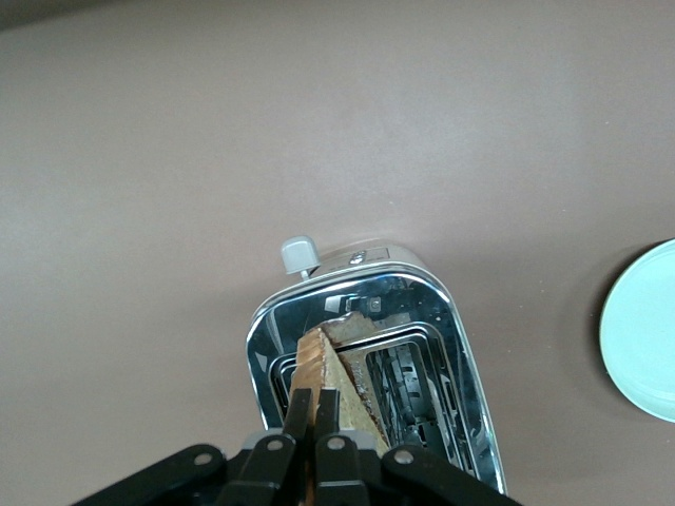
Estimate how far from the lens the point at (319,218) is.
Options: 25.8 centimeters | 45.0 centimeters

45.0 centimeters

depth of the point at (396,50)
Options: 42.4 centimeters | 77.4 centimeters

42.4 centimeters

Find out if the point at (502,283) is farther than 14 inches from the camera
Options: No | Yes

Yes

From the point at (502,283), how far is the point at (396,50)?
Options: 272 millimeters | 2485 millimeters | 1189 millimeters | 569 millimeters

272 millimeters

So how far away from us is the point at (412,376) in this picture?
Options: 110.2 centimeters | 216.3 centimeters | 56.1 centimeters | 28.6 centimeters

28.6 centimeters

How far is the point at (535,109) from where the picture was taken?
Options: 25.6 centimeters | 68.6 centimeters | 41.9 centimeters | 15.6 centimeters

41.9 centimeters

